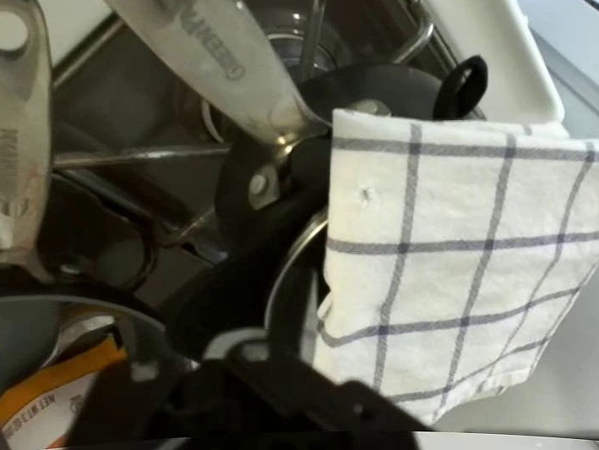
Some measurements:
Say whether the spot at (142, 321) sits closer to the lens than the spot at (248, 112) does. Return JSON. Answer: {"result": false}
Say whether the spot at (432, 7) sits closer to the lens than the spot at (232, 366) does. Return JSON. Answer: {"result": false}
Say whether the spot at (354, 359) sits closer to the lens than the spot at (275, 403) does. Return JSON. Answer: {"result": false}
